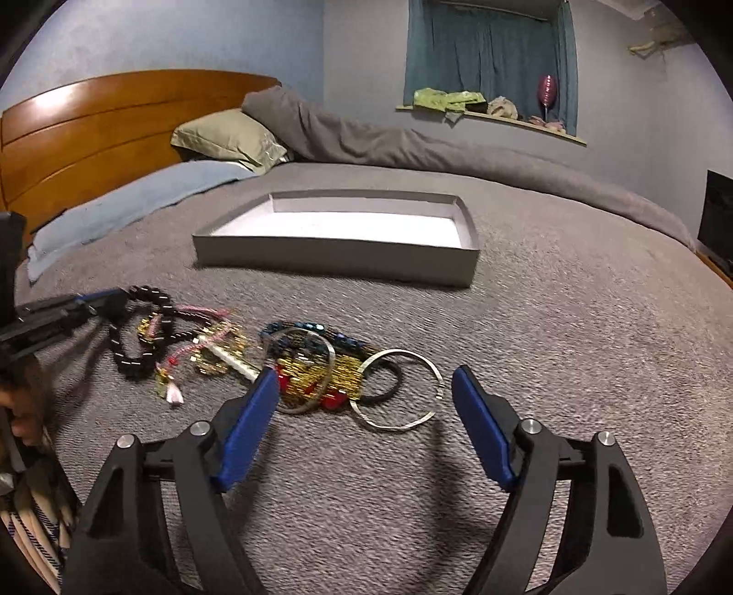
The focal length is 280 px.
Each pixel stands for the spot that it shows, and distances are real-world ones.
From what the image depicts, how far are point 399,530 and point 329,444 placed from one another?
0.184ft

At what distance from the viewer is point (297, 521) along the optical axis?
0.321 feet

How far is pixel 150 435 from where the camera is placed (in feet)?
0.398

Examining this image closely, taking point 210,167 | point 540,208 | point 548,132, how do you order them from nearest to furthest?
1. point 540,208
2. point 210,167
3. point 548,132

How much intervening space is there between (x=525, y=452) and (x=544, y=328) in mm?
148

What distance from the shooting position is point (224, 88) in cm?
100.4

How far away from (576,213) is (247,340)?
73.0 centimetres

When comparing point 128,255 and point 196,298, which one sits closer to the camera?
point 196,298

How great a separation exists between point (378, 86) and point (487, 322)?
8.106 feet

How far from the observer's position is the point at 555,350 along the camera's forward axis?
154 mm

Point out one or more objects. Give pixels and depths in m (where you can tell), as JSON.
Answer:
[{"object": "green cloth", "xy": [445, 99], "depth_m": 1.735}, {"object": "light blue blanket", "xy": [128, 202], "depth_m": 0.491}, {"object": "green pillow", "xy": [229, 137], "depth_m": 0.850}, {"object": "pink glass", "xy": [548, 92]}, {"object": "brown wooden headboard", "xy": [92, 137]}, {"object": "gray blanket", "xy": [550, 321], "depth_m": 0.181}]

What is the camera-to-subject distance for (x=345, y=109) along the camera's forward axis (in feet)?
6.761

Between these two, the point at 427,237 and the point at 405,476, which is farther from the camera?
the point at 427,237

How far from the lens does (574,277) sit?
0.784 ft

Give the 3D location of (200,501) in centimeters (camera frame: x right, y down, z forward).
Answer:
(-3.5, 4.4, 4.2)

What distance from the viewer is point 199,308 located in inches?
7.74

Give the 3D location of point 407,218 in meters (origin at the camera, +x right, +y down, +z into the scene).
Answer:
(0.061, -0.114, 0.378)

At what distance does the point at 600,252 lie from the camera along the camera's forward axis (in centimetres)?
30.7
